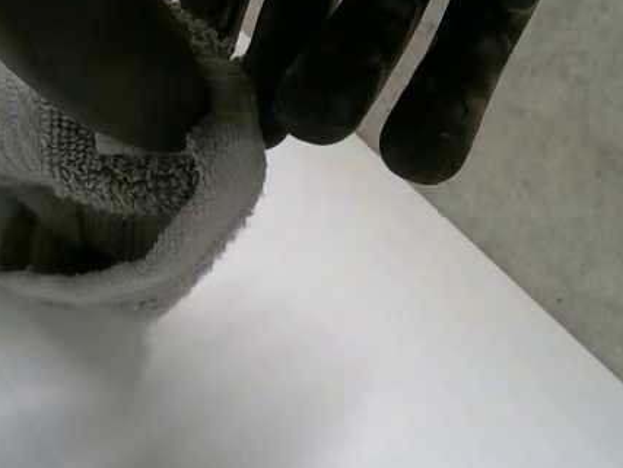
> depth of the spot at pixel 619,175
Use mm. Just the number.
591
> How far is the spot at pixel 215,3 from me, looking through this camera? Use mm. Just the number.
140
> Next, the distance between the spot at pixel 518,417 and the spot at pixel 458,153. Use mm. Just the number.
360
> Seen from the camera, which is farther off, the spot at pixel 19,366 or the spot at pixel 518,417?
spot at pixel 518,417
